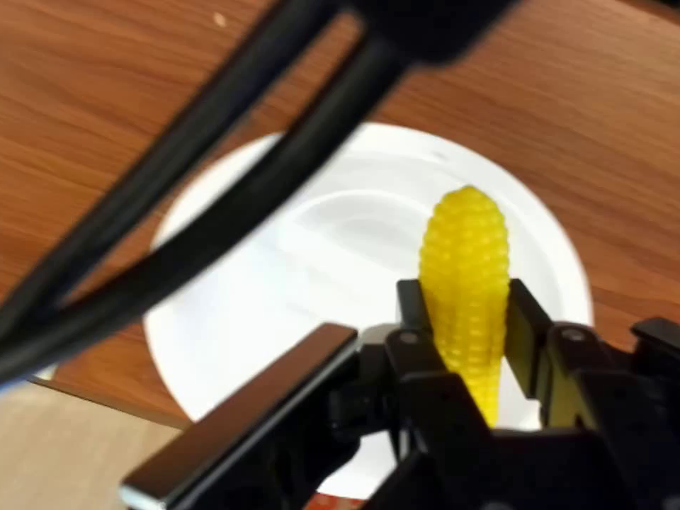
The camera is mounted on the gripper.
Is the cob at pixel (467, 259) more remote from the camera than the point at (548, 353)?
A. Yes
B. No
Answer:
A
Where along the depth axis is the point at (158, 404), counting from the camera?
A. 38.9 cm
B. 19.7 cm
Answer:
A
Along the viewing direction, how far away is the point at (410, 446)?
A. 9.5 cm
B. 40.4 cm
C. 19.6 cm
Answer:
A
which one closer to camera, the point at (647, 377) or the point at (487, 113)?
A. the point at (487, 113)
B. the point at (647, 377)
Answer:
B
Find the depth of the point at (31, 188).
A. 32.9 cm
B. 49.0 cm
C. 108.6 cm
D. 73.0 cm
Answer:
A
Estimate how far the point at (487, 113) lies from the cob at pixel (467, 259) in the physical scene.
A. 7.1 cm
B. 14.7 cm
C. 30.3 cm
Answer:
B
